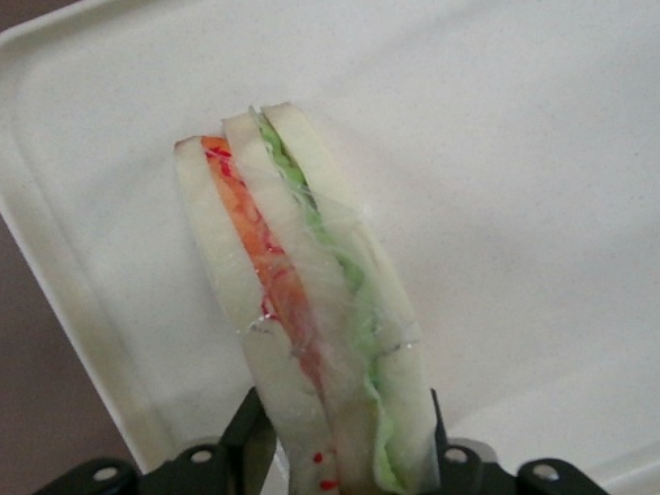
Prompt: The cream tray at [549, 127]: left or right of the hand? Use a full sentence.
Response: Aligning the TCP with the cream tray at [549, 127] requires a shift to the right.

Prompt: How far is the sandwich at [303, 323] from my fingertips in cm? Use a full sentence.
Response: From the fingertips, the distance to the sandwich at [303, 323] comes to 5.4 cm.

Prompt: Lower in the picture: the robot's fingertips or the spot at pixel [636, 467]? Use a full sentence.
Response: The spot at pixel [636, 467] is lower in the picture.

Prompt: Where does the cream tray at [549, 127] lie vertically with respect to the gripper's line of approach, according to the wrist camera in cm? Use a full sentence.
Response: The TCP, moving up or down in the tool frame to center on the cream tray at [549, 127], needs to go 9.4 cm up.

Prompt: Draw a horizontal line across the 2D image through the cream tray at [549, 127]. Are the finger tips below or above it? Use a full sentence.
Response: In the 2D image, the finger tips are below the cream tray at [549, 127].

